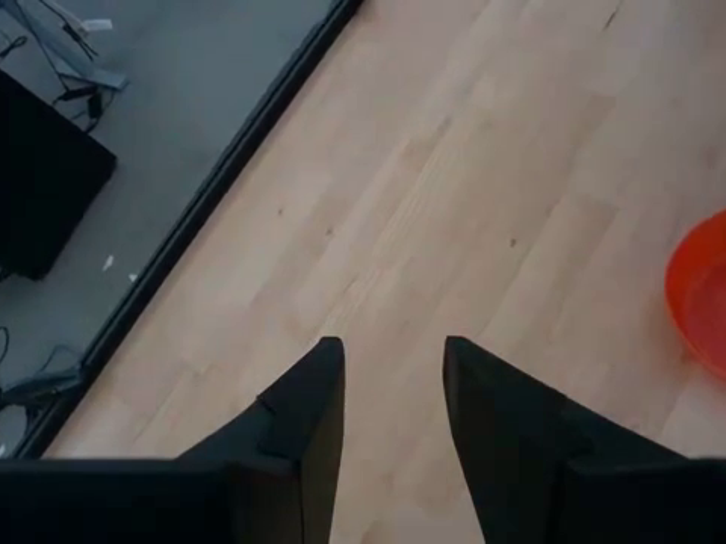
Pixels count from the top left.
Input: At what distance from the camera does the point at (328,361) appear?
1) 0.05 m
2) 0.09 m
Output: 2)
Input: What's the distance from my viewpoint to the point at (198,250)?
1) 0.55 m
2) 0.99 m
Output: 1)
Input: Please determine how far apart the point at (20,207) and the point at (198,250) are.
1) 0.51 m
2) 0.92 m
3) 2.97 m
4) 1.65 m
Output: 4)
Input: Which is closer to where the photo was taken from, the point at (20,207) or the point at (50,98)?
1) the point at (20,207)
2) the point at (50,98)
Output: 1)
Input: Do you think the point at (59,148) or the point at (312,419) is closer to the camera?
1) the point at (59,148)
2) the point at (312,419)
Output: 2)
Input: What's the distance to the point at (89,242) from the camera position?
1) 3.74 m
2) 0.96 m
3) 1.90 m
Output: 3)
